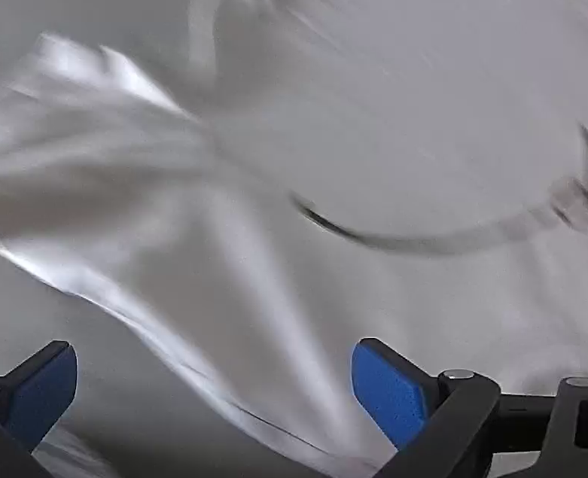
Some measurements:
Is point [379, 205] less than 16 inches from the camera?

yes

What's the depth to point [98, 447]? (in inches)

7.3 inches

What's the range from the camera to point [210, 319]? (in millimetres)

213 millimetres

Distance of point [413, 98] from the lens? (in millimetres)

326 millimetres

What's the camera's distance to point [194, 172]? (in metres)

0.254 metres

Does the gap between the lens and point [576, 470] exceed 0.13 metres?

no

